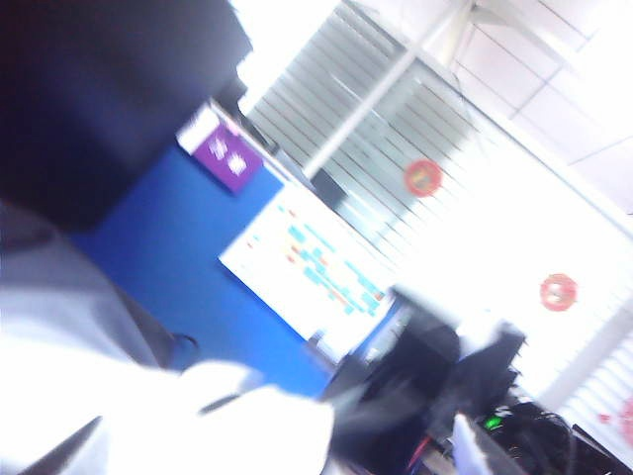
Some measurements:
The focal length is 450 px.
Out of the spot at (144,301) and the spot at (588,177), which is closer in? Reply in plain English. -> The spot at (144,301), it seems.
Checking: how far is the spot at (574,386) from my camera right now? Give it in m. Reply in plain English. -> Estimated at 1.82 m.
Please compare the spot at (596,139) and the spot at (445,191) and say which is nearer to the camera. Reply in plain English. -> I'd say the spot at (445,191).
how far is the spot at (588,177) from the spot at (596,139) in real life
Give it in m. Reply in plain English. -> It's about 0.35 m.
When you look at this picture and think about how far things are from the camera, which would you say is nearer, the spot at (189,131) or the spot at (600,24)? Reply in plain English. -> Looks like the spot at (189,131).
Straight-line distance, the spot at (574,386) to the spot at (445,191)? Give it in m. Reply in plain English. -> About 0.94 m.
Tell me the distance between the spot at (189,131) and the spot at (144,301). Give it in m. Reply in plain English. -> Roughly 0.32 m.
